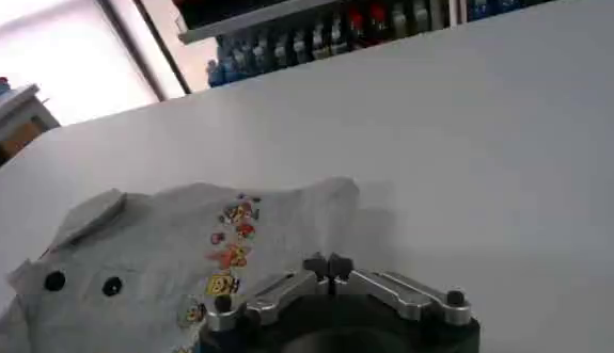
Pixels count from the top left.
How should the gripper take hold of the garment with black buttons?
It should pinch a raised fold or an edge of the fabric gently and lift slowly to avoid pulling on the buttons.
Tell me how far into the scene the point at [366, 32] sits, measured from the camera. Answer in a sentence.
I'd estimate 1.232 metres.
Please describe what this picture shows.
A grey garment with dark buttons and colourful printed designs lies on a white table in front of a robotic gripper, with a row of bottles and a bright window in the background.
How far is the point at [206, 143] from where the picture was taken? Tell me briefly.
Approximately 0.443 metres.
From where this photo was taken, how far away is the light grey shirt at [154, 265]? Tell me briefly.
Roughly 0.275 metres from the viewpoint.
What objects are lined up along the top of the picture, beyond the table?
They are bottles standing in a row on a shelf.
